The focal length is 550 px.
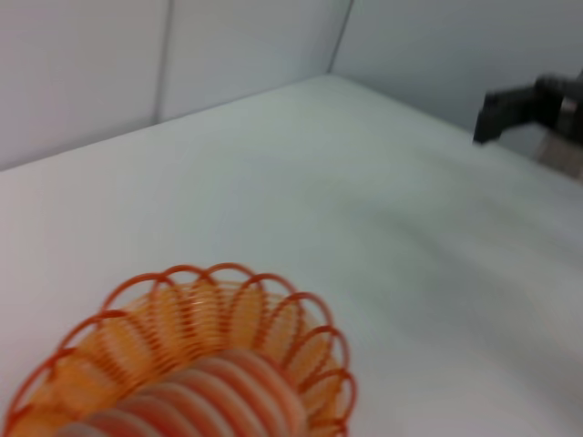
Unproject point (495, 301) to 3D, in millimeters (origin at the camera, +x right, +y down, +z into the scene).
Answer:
(176, 68, 469)

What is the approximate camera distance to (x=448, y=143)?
30.07 inches

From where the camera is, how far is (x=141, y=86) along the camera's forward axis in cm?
54.1

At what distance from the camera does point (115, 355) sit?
28.4cm

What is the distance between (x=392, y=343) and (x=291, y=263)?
0.100 metres

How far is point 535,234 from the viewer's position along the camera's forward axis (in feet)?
1.954

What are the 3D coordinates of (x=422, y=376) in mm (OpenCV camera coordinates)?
(91, 104, 373)

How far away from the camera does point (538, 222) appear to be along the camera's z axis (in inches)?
24.52

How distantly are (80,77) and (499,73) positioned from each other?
58.8 cm

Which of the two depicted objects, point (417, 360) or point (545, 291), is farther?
point (545, 291)

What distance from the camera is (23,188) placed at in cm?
43.6

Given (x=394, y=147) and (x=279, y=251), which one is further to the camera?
(x=394, y=147)

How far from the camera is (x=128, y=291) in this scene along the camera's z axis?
36.7 cm

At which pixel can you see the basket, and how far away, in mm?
[301,313], 326 mm

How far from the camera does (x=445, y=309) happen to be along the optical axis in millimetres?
443

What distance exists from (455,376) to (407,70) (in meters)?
0.577

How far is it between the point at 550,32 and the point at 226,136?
1.564ft

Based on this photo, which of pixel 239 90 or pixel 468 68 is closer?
pixel 239 90
